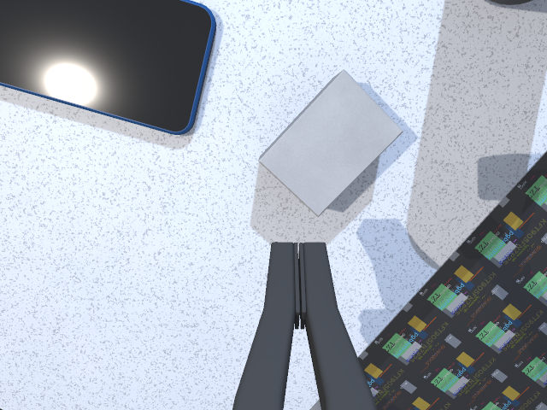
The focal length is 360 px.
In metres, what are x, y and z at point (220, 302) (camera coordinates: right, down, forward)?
(-0.036, 0.067, 0.246)

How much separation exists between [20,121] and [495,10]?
29.0cm

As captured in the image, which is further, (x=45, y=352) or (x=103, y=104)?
(x=45, y=352)

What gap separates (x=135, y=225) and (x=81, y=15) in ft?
0.409

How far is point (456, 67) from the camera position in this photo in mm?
215

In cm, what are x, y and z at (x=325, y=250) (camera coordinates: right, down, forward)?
(1.9, 1.7, 13.4)

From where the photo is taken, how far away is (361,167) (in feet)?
0.633

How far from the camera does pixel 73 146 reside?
0.728 feet

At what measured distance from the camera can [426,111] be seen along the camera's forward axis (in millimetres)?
220

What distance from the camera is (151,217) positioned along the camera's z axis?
0.232 m

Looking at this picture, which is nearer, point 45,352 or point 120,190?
point 120,190

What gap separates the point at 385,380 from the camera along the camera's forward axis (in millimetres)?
996

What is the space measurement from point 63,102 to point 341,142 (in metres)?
0.162

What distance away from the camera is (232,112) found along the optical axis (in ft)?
0.718

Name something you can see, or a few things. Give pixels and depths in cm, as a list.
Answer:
- phone [110, 56]: 20.3 cm
- box [330, 143]: 19.0 cm

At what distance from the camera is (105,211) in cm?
23.1

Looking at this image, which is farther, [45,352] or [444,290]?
[444,290]

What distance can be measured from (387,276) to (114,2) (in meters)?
0.234
